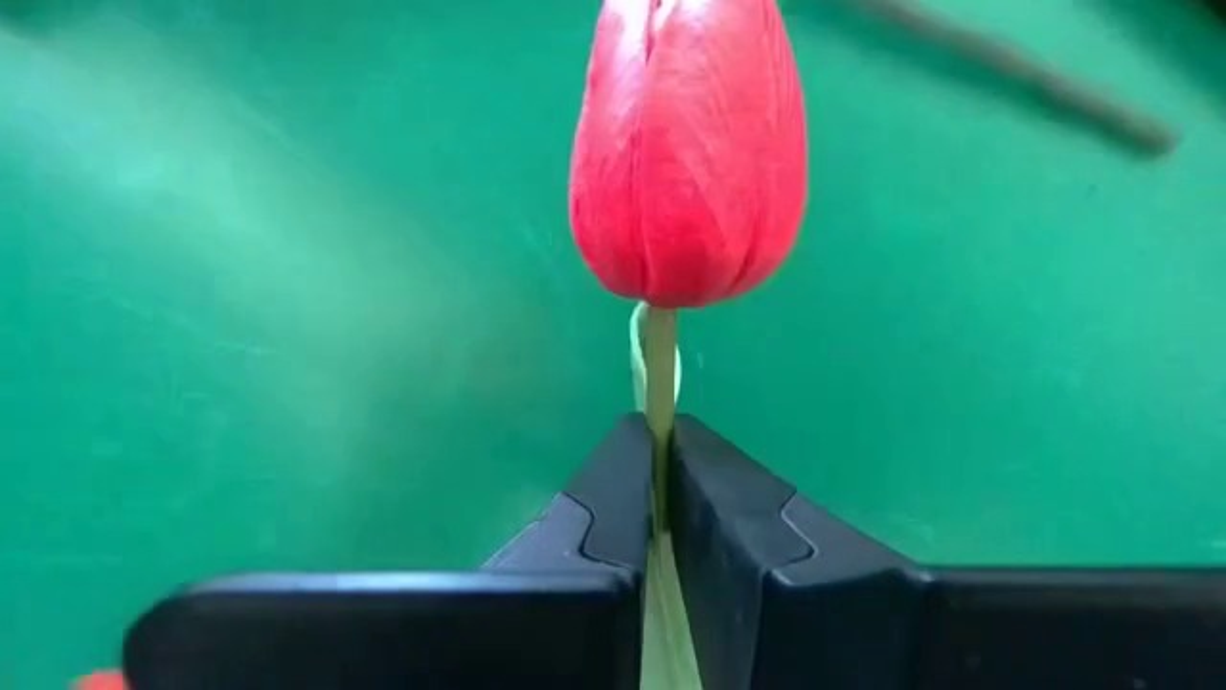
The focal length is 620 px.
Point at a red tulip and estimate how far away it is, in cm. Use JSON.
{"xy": [686, 161], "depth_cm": 8.4}
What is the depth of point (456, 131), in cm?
14.8
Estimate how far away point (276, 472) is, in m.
0.145
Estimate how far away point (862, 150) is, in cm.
14.7
